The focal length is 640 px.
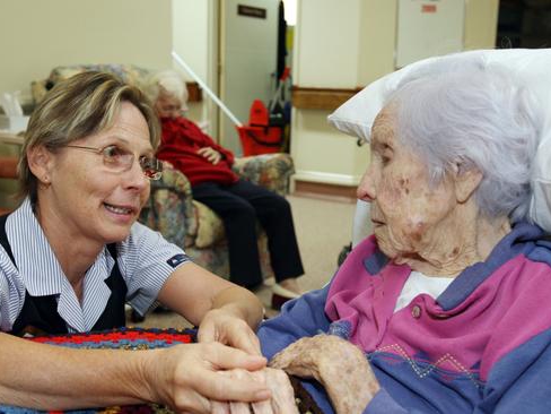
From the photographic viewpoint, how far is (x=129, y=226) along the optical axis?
1247mm

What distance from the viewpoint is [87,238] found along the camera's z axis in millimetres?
1257

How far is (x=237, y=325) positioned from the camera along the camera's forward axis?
1032 millimetres

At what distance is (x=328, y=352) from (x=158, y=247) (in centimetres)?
59

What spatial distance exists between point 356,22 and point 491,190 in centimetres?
435

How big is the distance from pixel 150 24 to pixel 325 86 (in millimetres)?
1790

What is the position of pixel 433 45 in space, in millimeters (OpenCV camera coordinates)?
(1214, -1241, 4917)

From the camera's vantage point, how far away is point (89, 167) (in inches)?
47.7

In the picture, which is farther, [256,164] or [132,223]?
[256,164]

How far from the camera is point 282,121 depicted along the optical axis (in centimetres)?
635

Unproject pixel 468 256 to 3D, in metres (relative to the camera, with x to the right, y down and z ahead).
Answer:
(0.31, 0.08, 1.02)

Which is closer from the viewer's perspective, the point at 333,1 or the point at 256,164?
the point at 256,164

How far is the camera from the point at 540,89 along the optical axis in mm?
1016

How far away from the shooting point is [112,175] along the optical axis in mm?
1221

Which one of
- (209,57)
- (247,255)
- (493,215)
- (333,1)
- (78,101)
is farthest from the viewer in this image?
(209,57)

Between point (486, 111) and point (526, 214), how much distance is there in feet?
0.63

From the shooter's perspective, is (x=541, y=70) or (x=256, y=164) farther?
(x=256, y=164)

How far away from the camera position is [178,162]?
3138mm

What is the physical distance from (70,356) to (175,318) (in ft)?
6.50

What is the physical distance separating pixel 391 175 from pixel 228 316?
363mm

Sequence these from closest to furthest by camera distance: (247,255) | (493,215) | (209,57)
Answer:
(493,215) → (247,255) → (209,57)

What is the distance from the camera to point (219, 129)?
21.4ft

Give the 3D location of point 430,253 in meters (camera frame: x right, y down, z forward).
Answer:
(0.25, 0.08, 1.04)
